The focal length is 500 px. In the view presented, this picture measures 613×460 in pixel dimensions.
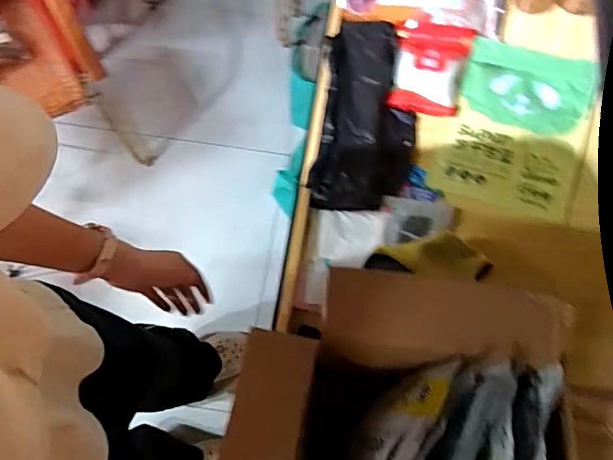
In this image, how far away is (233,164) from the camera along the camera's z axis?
159.9 cm

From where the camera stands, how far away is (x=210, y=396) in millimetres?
1339

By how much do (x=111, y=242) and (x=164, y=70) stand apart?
1373mm

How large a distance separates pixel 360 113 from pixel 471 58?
9.95 inches

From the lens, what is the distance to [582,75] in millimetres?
902

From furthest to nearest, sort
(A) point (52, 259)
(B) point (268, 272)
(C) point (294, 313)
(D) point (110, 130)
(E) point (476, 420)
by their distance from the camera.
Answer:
(D) point (110, 130), (B) point (268, 272), (C) point (294, 313), (E) point (476, 420), (A) point (52, 259)

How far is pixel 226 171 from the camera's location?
5.211 ft

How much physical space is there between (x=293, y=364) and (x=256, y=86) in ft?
4.298

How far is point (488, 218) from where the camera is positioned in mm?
844

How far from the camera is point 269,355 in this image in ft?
1.878

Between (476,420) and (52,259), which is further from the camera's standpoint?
(476,420)

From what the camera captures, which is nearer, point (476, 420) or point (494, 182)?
point (476, 420)

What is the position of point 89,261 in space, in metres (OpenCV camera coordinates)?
(-0.221, 0.032, 0.510)

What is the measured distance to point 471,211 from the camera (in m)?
0.849

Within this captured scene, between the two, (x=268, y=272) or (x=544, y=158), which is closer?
(x=544, y=158)

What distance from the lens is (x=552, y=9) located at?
3.260 feet

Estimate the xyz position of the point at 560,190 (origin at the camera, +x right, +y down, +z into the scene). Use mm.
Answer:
(428, -66, 845)

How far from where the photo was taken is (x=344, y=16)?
984 millimetres

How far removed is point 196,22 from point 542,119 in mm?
1357

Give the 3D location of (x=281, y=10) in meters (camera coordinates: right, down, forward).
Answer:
(-0.090, -0.800, 1.829)

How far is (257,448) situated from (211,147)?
48.69 inches

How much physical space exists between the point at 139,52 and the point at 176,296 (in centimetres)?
137.8

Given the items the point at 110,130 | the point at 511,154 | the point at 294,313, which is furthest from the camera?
the point at 110,130
